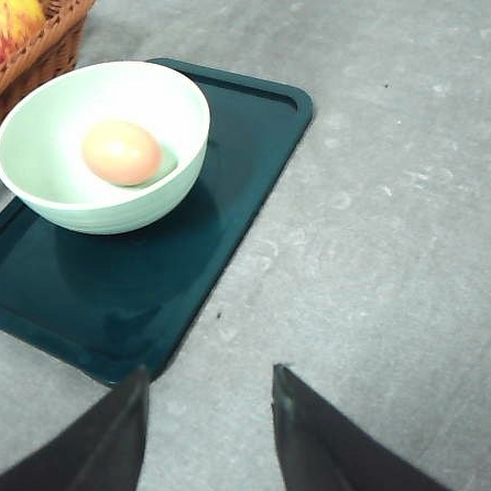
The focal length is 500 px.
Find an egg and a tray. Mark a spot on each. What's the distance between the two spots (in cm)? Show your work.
Egg: at (122, 153), depth ≈ 32.9 cm
Tray: at (109, 303), depth ≈ 30.5 cm
Offset across the image ≈ 9.7 cm
Depth offset = 32.9 - 30.5 = 2.4 cm
Distance = sqrt(offset across the image^2 + depth offset^2) = sqrt(9.7^2 + 2.4^2) = 10.0 cm
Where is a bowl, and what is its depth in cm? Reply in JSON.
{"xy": [39, 162], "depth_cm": 33.3}
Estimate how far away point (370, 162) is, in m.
0.354
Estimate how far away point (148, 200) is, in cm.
28.1
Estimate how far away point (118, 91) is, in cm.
34.7
